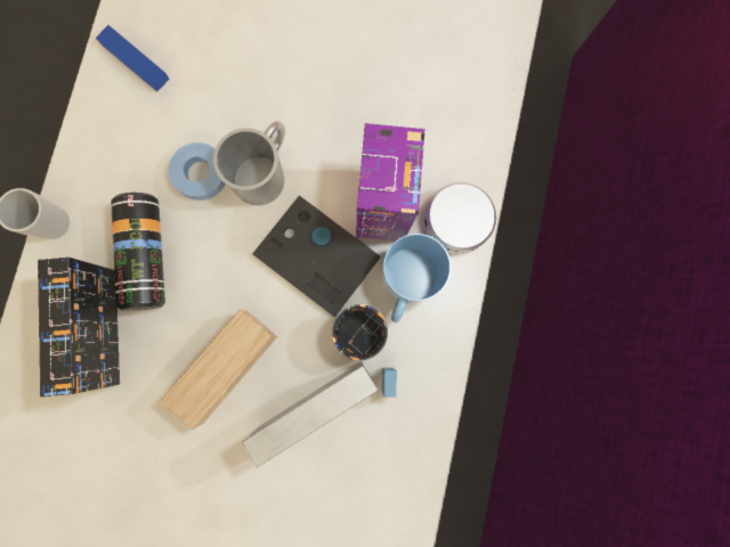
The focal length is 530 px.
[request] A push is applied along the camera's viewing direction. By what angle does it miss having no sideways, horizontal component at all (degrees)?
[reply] 7°
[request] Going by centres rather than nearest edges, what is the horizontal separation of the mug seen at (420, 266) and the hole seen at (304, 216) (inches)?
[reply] 5.9 inches
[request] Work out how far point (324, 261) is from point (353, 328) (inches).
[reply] 3.5 inches
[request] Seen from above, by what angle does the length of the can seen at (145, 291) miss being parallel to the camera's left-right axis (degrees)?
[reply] 84°
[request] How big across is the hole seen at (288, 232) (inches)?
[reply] 0.5 inches
